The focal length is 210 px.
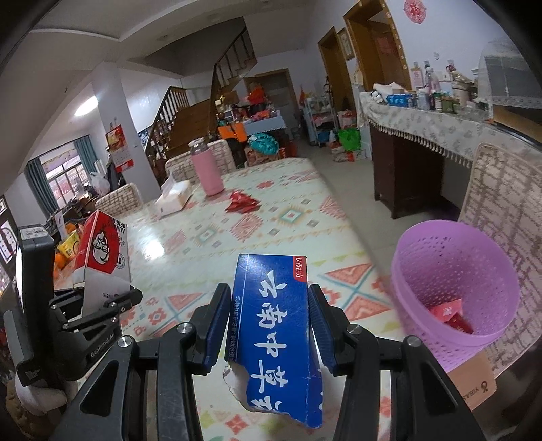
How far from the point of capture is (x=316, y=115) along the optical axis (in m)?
3.459

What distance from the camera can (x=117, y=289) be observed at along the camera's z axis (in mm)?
183

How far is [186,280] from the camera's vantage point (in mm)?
330

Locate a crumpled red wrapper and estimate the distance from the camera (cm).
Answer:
(242, 203), 49.1 cm

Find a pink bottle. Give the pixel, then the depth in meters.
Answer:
(205, 170), 0.600 meters

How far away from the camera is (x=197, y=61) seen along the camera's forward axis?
3781mm

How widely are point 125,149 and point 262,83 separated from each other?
3466mm

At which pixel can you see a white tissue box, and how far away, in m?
(174, 200), 0.601 m

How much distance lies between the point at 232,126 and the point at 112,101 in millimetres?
1975

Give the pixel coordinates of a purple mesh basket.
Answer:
[454,285]

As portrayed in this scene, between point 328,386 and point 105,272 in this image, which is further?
point 105,272

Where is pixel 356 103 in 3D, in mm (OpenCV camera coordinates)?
(1311, -1915, 2419)

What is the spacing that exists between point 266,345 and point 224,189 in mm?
621

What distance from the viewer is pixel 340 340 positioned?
7.2 cm

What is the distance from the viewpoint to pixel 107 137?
2143mm

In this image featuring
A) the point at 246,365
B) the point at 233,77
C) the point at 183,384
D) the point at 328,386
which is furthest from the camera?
the point at 233,77

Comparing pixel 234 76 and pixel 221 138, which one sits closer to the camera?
pixel 221 138

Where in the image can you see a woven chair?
(505, 204)

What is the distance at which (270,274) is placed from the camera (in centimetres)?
12.7

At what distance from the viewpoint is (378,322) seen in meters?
0.185

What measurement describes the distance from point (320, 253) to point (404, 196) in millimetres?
1482

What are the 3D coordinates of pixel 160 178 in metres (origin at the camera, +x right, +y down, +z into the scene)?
(-1.883, -0.971, 3.223)
